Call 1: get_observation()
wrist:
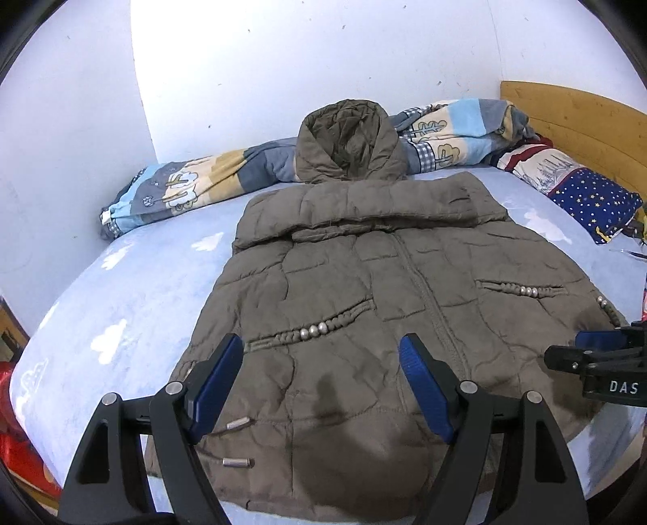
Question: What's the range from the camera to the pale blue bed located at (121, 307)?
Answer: ~36.0 centimetres.

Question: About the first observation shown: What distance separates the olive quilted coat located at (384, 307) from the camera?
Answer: ~24.0 centimetres.

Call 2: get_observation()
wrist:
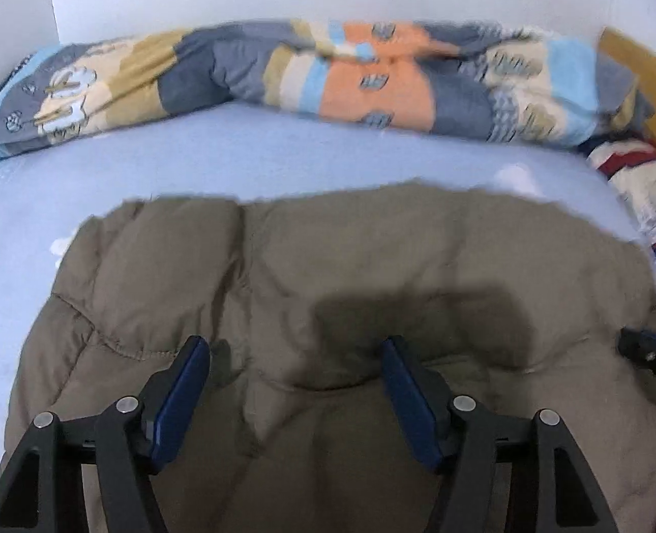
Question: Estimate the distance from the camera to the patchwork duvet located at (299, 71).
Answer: ~39.7 centimetres.

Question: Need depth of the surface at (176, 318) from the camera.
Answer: ~11.5 centimetres.

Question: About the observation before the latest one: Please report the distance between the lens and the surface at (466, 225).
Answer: ~34.9 centimetres.

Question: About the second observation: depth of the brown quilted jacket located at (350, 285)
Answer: ~12.1 centimetres.

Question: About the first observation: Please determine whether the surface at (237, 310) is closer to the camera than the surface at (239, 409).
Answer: No.

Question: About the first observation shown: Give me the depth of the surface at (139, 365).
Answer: ~24.9 centimetres.

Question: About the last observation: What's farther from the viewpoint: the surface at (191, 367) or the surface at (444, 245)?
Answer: The surface at (444, 245).

